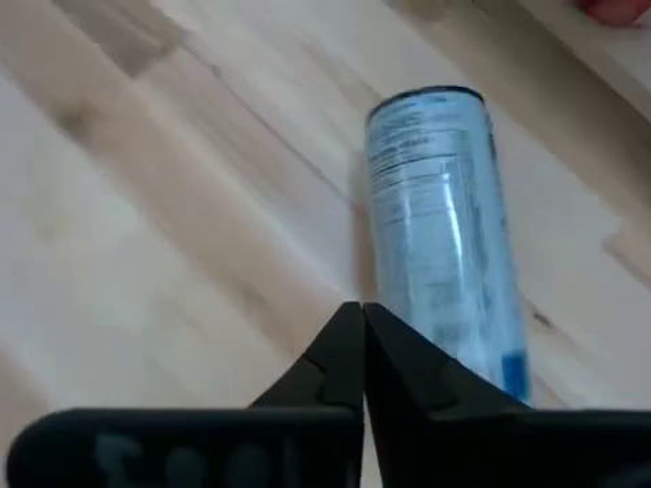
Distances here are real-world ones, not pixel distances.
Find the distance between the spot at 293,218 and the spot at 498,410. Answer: 17.4 centimetres
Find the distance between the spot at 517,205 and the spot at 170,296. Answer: 18.6 centimetres
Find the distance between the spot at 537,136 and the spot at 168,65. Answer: 20.5 centimetres
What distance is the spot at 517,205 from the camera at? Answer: 23.7 centimetres
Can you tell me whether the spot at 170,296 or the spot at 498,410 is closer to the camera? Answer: the spot at 498,410
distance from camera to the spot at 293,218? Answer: 22.4 centimetres
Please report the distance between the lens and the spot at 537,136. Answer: 24.6 centimetres
